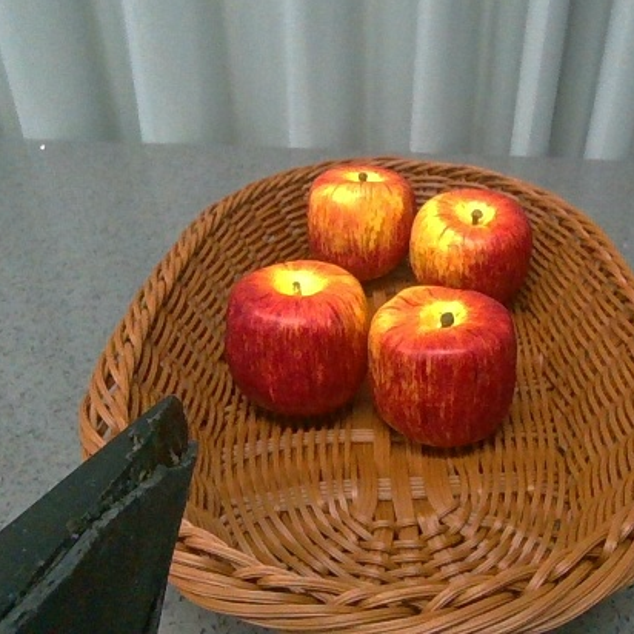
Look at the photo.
Fingers up or down in cam image for the brown wicker basket @ (x=623, y=465) = down
the brown wicker basket @ (x=623, y=465) along-axis offset from the fingertips = 0.089 m
the brown wicker basket @ (x=623, y=465) horizontal offset from tool tip = right by 0.086 m
